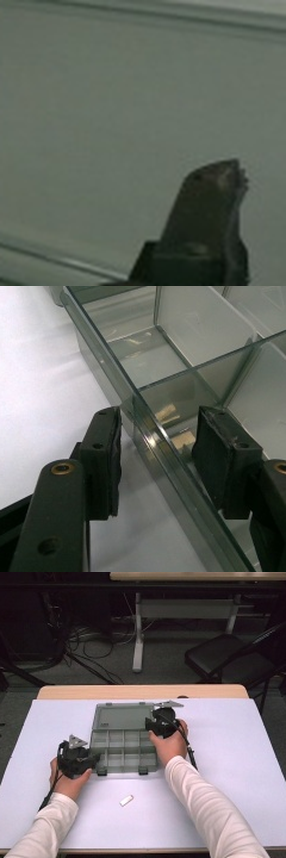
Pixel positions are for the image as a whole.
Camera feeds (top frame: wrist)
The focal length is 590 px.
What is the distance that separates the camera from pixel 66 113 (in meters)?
0.208

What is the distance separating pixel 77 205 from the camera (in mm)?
177

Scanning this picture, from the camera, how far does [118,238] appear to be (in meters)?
0.165

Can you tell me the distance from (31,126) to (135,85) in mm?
36

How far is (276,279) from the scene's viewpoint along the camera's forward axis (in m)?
0.142

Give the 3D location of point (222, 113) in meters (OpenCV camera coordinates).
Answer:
(0.025, -0.010, 0.189)

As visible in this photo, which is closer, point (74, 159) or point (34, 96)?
point (74, 159)

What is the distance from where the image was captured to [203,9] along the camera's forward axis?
224mm

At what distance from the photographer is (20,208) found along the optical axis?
18.1 centimetres

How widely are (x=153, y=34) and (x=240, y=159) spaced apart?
7.0cm

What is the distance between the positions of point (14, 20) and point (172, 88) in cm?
8.1

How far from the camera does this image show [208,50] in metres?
0.210

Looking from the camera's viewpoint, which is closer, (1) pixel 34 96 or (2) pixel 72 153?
(2) pixel 72 153

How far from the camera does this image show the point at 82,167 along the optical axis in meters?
0.188

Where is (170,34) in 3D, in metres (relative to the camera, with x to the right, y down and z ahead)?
(0.011, -0.039, 0.221)

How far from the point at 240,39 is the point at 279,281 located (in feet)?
0.318

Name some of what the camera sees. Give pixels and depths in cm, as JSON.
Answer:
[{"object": "lid", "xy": [107, 104], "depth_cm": 20.5}]
